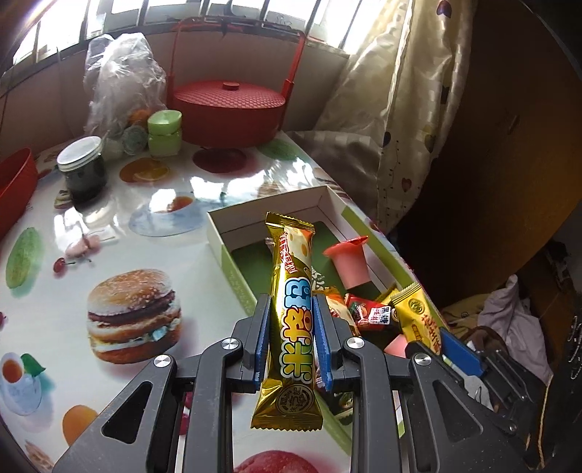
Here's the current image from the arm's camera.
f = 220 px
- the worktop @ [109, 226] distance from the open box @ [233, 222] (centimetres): 15
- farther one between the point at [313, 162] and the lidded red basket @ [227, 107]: point at [313, 162]
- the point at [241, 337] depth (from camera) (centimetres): 8
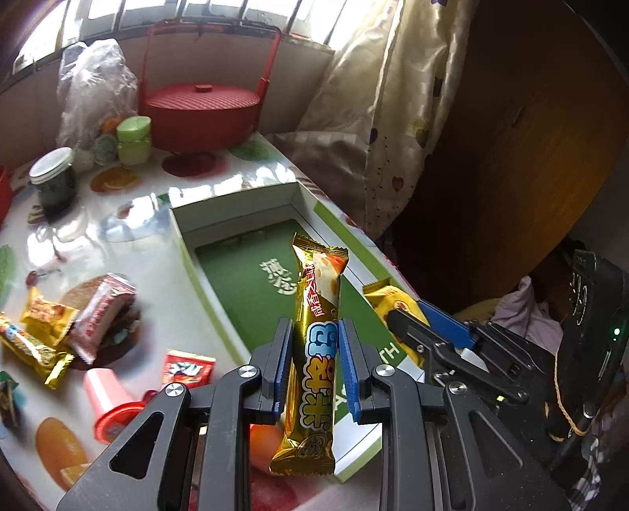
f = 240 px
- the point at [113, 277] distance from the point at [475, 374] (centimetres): 26
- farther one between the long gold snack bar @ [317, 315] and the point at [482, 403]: long gold snack bar @ [317, 315]
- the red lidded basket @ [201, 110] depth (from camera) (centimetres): 27
